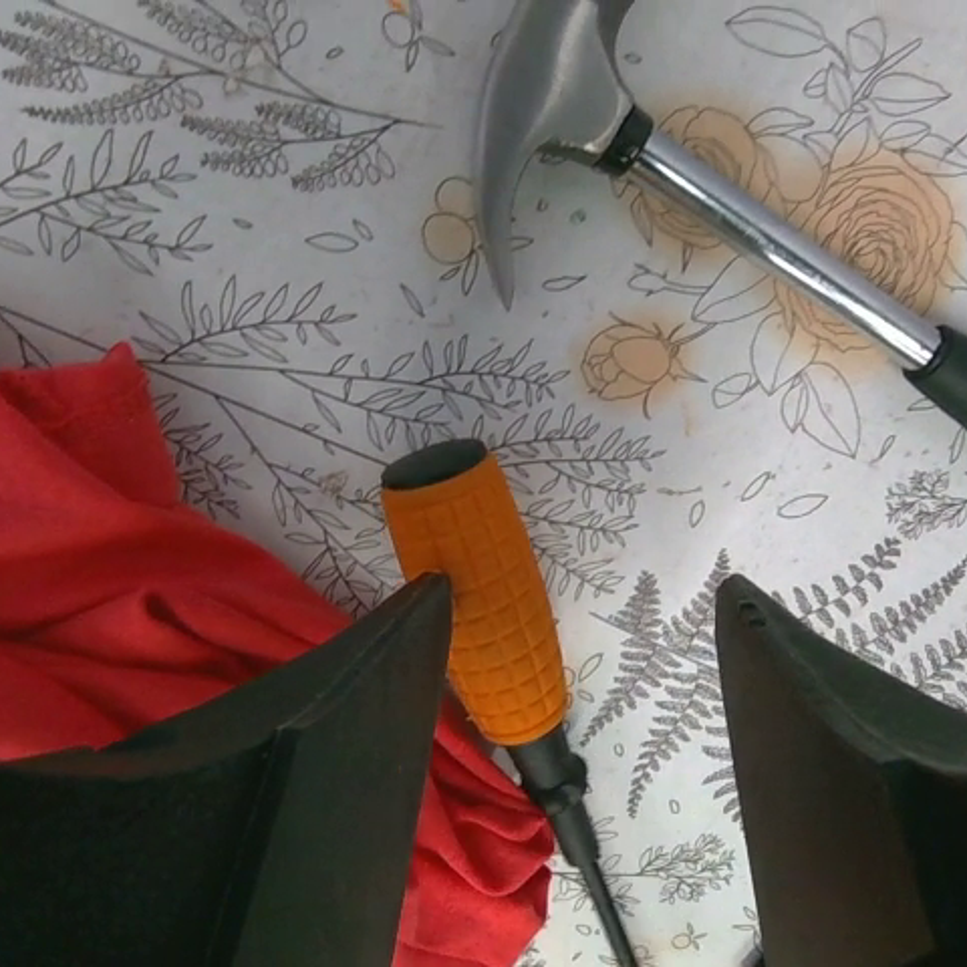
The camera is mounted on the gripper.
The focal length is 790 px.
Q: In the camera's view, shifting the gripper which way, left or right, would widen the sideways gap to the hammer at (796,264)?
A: Left.
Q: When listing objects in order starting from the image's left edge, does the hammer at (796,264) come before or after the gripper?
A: After.
